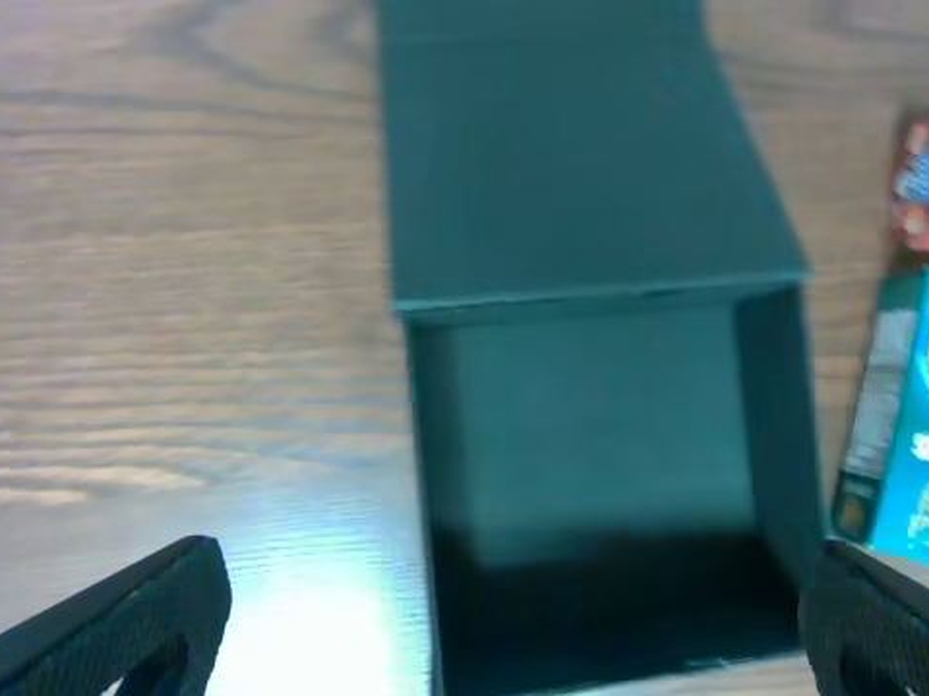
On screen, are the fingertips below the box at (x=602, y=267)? Yes.
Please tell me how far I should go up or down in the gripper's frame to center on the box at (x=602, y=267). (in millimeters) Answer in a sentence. For the arm to point straight at the box at (x=602, y=267), its up/down shift in the end effector's frame is 24 mm down.
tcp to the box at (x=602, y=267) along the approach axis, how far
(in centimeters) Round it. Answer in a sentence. In the gripper's forward direction, the gap from the tips to the box at (x=602, y=267) measures 21 cm.
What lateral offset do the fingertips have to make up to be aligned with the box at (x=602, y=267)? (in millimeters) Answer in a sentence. The left/right displacement of the box at (x=602, y=267) relative to the tool tip is 44 mm right.
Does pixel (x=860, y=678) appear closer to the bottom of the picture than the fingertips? Yes.
